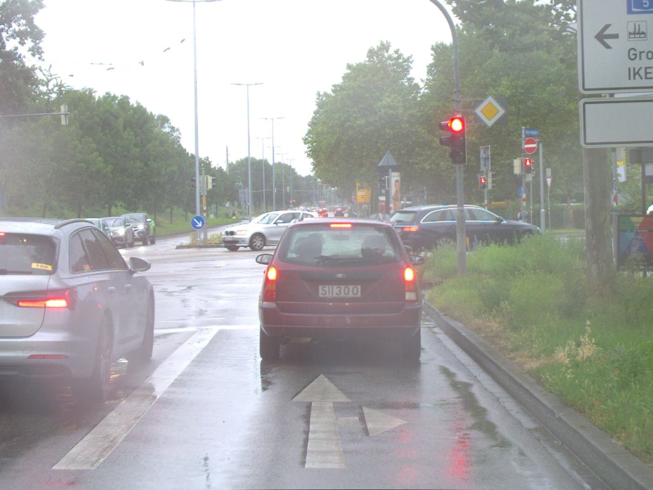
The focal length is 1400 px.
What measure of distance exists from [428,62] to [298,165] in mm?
1731

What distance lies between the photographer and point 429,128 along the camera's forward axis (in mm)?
14610

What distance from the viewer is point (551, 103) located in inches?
572

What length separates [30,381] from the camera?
10.4 metres

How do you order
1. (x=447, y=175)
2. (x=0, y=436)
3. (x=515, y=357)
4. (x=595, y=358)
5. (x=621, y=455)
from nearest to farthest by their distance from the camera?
(x=621, y=455) < (x=0, y=436) < (x=595, y=358) < (x=515, y=357) < (x=447, y=175)

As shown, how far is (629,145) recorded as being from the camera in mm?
14317

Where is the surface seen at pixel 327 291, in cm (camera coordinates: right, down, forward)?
(1, 45, 1375)

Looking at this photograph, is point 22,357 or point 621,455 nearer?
point 621,455

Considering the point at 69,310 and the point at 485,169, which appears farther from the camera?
the point at 485,169

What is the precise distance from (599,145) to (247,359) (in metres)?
4.21

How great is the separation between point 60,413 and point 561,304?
8900 mm

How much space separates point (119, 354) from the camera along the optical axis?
11.6 metres

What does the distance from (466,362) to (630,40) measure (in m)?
3.69

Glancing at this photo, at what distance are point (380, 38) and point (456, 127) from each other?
1.22m

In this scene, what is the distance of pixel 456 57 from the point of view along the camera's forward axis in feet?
47.7

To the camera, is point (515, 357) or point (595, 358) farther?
point (515, 357)

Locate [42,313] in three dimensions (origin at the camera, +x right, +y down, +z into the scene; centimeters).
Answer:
(-211, 51, 1042)

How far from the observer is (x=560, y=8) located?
1445cm

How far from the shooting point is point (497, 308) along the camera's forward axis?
1742 cm

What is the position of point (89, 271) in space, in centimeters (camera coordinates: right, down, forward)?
(-179, 20, 1056)

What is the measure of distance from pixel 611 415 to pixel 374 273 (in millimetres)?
4783

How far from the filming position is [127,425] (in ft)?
33.8

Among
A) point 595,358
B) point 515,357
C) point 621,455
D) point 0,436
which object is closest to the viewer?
point 621,455
